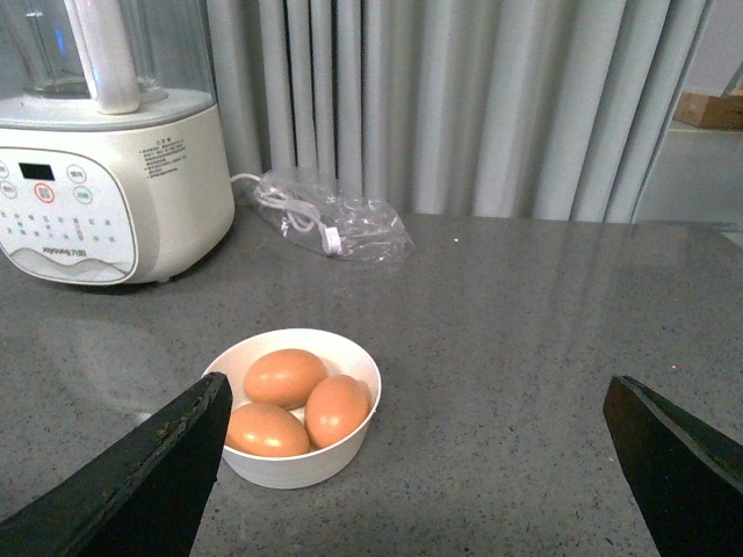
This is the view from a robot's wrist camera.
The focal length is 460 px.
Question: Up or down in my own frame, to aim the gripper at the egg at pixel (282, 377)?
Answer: down

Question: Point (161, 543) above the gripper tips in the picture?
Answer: no

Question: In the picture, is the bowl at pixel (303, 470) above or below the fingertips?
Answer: below

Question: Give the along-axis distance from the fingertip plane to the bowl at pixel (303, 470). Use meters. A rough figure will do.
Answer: 0.10m

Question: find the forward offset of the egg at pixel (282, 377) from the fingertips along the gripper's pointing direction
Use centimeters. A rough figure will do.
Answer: 17cm

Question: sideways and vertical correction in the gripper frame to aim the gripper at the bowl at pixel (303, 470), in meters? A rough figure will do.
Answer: 0.05m left / 0.15m down

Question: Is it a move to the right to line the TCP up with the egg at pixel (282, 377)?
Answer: no

